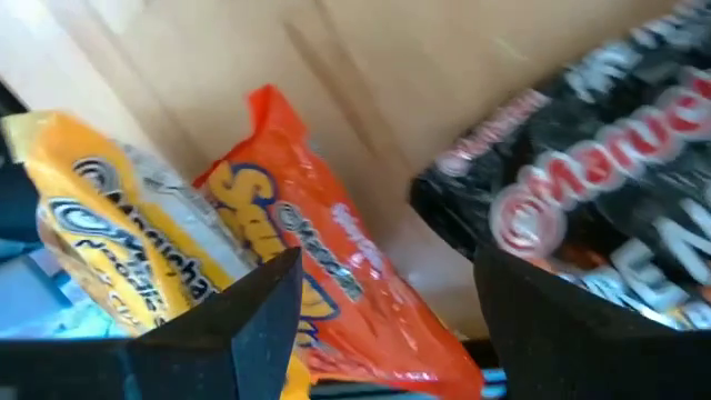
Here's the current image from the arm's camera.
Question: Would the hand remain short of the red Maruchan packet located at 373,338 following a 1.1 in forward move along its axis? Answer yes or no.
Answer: no

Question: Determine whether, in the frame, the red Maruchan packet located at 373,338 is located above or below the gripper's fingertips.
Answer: below

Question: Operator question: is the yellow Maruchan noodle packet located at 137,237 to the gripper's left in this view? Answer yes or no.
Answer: yes

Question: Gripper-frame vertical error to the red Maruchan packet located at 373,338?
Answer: 1.6 in down

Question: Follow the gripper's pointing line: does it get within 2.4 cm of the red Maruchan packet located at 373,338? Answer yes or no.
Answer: no

